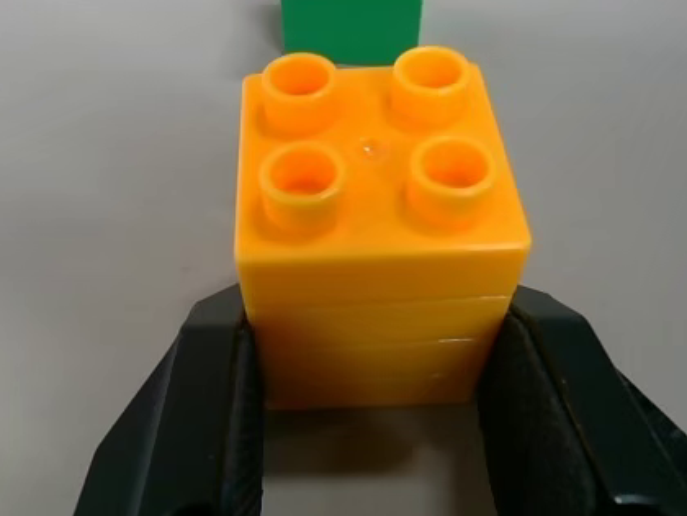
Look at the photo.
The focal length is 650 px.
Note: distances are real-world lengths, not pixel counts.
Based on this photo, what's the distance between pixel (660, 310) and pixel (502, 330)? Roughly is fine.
Approximately 1 inch.
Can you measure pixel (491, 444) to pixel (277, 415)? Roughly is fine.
Approximately 1 inch.
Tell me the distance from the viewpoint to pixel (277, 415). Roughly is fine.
Somewhere near 3 inches.
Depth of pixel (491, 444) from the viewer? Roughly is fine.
Looks like 3 inches.
